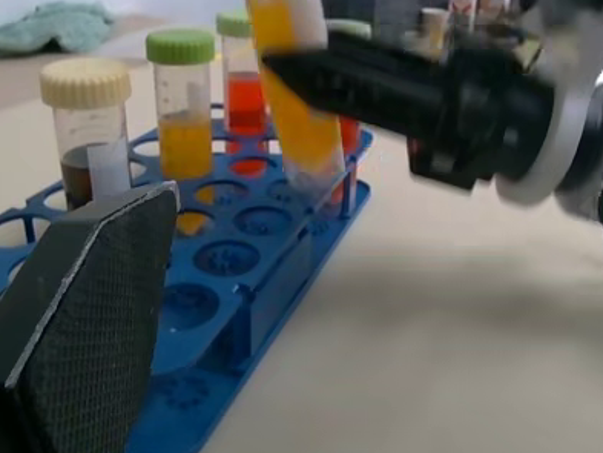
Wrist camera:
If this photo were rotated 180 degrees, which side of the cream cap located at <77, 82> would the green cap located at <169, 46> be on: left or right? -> left
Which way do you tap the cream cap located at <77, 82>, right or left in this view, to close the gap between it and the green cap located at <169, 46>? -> right
